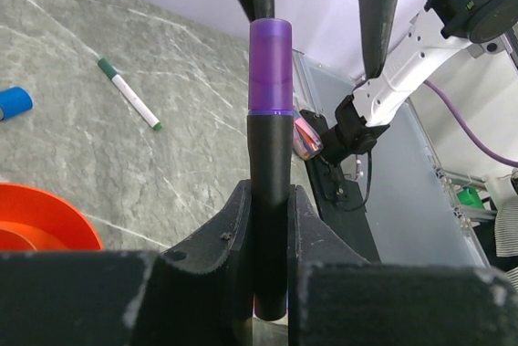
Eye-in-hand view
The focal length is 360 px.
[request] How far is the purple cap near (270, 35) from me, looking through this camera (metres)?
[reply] 0.118 m
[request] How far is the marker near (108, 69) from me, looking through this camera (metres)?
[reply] 0.480 m
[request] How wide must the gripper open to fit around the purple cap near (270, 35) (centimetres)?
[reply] 1.4 cm
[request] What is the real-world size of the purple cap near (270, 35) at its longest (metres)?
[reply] 0.032 m
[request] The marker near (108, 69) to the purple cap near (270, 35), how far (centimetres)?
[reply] 44.0 cm
